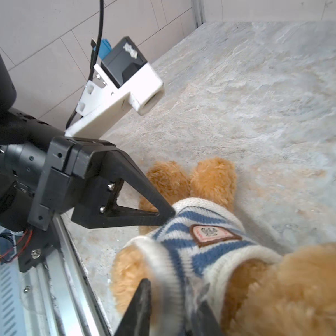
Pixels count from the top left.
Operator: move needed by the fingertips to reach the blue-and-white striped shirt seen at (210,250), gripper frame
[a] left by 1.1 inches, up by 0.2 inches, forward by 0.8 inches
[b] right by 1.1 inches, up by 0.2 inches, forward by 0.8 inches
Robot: [b] right by 1.1 inches, up by 0.2 inches, forward by 0.8 inches
